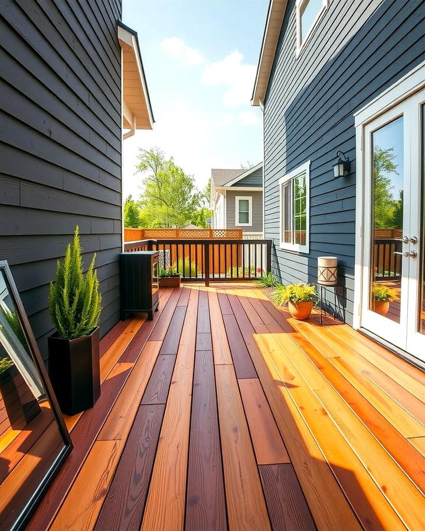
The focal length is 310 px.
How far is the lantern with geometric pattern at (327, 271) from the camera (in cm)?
353.9
